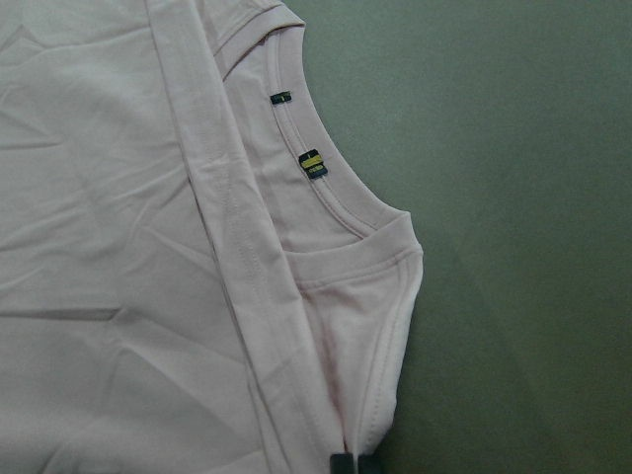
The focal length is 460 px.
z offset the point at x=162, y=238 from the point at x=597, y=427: 4.1 centimetres.
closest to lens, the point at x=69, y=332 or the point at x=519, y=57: The point at x=69, y=332.
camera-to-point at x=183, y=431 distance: 21.6 centimetres.
